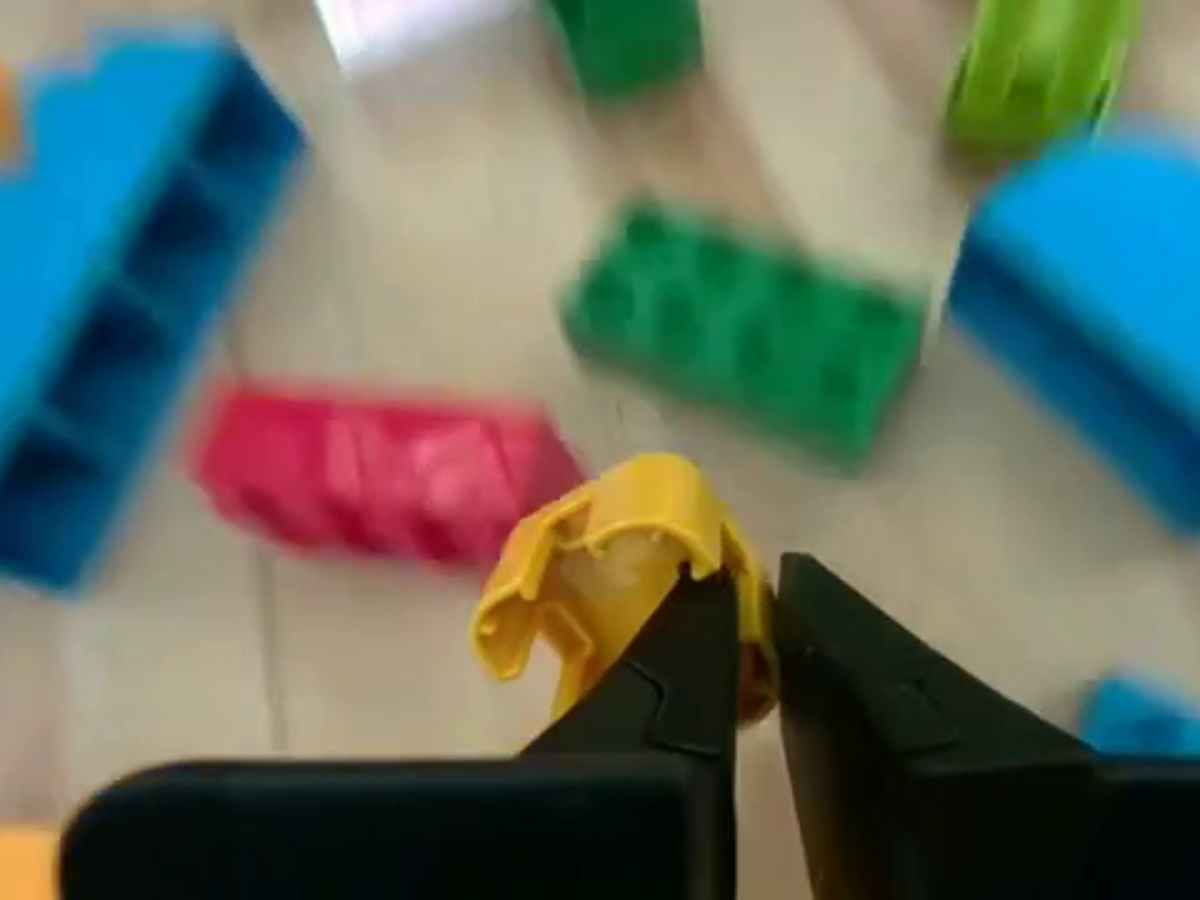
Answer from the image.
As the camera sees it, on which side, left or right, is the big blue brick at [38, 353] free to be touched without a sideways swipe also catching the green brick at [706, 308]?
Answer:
left
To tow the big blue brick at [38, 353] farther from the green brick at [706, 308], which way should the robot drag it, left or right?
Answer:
left
